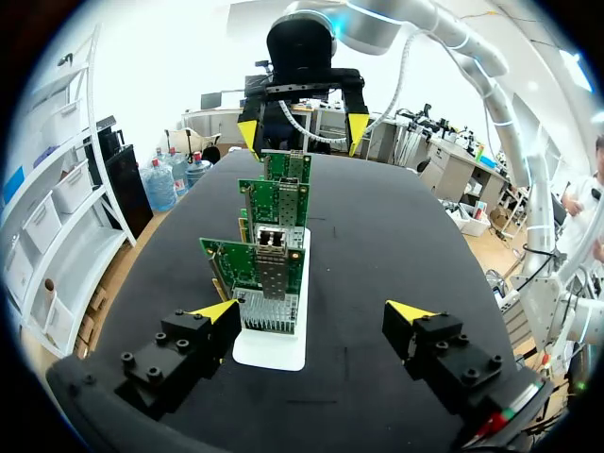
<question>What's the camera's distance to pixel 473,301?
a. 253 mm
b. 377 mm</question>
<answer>a.</answer>
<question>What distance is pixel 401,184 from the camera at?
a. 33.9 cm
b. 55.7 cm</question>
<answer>b.</answer>
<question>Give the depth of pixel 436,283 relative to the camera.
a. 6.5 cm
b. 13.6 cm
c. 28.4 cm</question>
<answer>c.</answer>
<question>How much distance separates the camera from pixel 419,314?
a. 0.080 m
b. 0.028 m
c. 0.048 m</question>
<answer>a.</answer>
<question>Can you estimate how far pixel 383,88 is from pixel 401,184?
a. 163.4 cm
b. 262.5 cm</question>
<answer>b.</answer>
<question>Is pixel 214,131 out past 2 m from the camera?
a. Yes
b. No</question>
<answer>a.</answer>
